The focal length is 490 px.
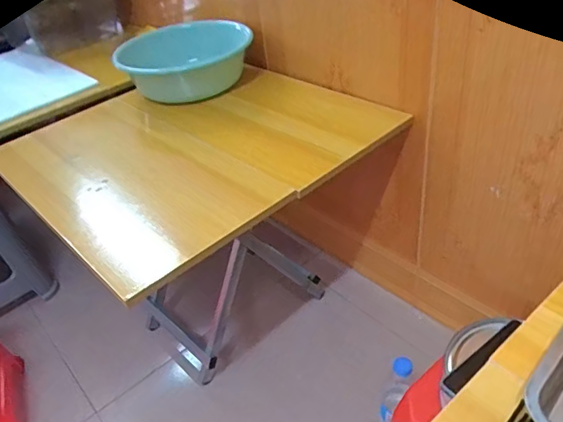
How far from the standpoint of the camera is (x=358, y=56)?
3.337 feet

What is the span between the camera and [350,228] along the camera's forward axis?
1470 millimetres

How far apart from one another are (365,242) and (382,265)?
7.4 centimetres

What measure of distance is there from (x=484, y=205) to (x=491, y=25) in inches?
12.67

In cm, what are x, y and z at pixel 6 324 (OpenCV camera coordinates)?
(-71.0, 29.3, 126.3)

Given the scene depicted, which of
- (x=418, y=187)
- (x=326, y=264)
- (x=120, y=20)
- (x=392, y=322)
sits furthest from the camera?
(x=120, y=20)

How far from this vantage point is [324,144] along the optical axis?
128.8 cm

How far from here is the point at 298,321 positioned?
3.876 ft

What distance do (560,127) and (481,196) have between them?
205mm

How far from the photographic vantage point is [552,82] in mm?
696

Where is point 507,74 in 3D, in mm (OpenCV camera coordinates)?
(344, -208, 744)

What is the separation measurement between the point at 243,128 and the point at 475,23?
2.066ft

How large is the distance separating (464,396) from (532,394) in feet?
0.209

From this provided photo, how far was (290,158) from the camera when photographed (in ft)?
4.209

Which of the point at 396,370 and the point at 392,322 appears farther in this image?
the point at 392,322

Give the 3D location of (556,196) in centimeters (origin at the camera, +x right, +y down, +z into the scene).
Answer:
(43.6, -2.4, 77.7)

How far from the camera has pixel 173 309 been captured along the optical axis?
1.351 m

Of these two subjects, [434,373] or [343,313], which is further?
[343,313]

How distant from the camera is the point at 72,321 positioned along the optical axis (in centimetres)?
134.1

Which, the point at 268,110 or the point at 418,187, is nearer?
the point at 418,187

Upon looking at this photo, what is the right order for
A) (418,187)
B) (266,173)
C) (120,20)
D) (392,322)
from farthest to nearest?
1. (120,20)
2. (266,173)
3. (392,322)
4. (418,187)

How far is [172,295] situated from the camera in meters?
1.317

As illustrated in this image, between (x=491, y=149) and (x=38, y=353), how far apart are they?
1.237 metres
